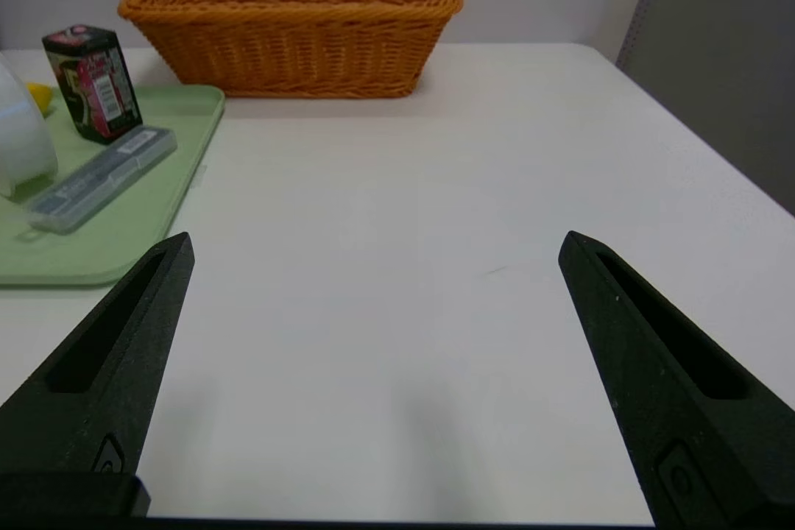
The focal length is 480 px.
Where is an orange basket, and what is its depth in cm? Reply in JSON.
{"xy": [269, 48], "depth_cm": 41.4}
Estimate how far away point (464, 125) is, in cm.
41.0
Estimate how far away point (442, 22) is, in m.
0.388
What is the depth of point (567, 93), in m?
0.460
